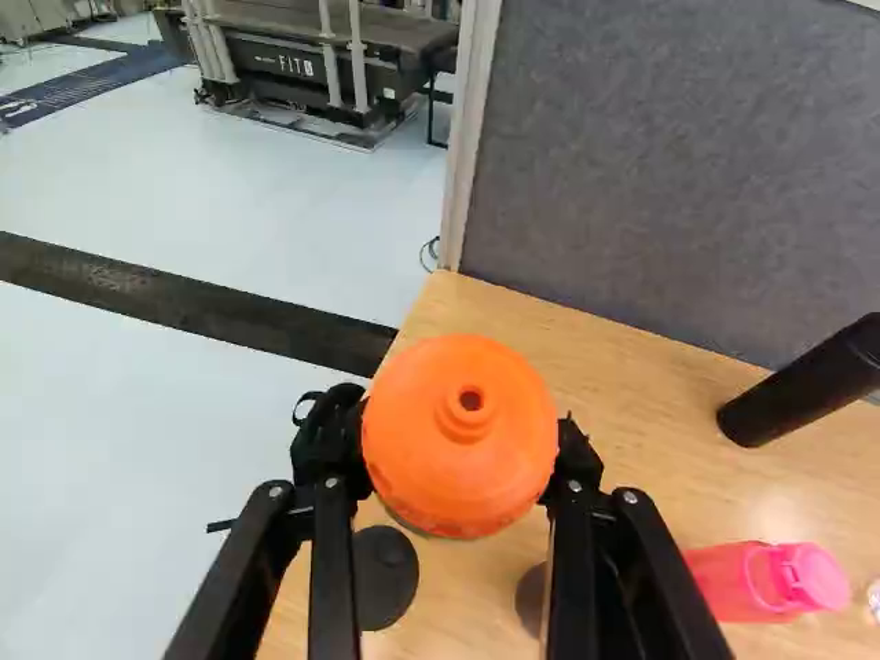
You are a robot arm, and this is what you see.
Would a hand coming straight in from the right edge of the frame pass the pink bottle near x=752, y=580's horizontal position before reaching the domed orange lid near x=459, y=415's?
Yes
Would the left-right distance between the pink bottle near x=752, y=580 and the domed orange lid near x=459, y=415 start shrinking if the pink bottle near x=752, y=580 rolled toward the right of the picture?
No
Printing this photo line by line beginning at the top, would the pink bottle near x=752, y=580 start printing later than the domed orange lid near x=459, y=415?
Yes
